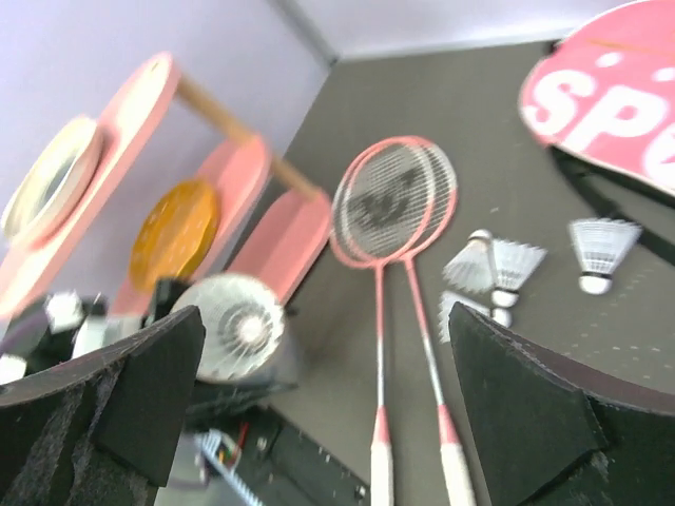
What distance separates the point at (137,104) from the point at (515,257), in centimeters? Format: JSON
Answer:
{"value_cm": 49.2}
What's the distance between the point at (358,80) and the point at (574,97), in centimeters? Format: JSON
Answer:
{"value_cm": 46.1}
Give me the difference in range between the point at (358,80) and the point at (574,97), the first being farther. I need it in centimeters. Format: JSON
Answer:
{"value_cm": 33.5}
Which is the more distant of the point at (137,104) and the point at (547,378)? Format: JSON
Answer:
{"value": "point at (137,104)"}
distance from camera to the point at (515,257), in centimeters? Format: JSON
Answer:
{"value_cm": 48.2}
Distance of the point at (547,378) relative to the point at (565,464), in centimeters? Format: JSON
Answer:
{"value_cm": 1.6}
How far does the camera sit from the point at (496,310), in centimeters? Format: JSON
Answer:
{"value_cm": 49.6}
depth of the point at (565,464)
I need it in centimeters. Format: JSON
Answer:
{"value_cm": 7.7}
